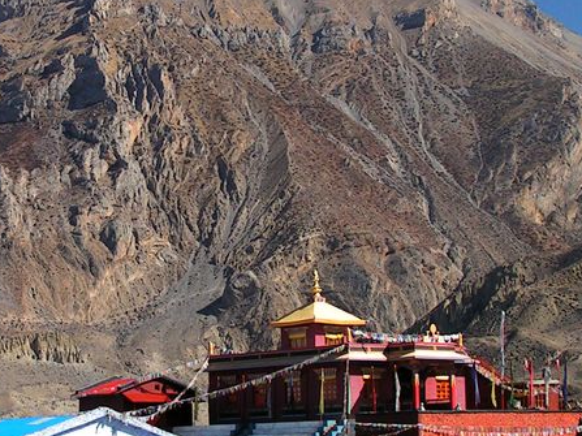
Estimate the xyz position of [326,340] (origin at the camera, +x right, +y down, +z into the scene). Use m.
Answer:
(1.14, 3.97, 56.73)

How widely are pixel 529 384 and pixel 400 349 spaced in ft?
22.0

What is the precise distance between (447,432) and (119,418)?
9.32 metres

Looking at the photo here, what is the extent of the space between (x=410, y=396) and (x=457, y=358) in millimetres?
2075

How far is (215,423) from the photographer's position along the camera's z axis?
56.1 metres

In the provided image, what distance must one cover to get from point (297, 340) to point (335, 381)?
5.55m

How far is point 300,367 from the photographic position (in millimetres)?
54332

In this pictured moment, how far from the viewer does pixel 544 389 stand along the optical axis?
60405 mm

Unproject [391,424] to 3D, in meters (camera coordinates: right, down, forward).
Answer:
(2.86, 5.92, 50.13)

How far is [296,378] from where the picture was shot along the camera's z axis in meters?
54.8

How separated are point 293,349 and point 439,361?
483cm

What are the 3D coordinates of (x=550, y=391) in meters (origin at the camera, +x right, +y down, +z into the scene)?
(8.91, 5.96, 60.54)

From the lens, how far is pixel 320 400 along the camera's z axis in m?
53.8

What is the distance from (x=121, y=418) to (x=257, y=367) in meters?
8.18

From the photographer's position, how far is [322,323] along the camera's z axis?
191 ft

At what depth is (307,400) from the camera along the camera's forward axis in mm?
54392

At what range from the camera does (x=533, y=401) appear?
58.7 meters

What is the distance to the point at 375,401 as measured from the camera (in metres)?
53.4
